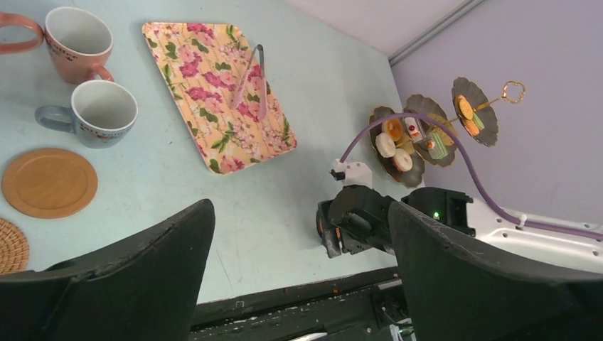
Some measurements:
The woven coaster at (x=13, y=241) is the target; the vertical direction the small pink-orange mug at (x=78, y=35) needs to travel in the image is down.
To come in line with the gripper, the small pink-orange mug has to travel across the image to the right.
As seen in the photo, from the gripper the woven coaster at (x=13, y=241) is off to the left.
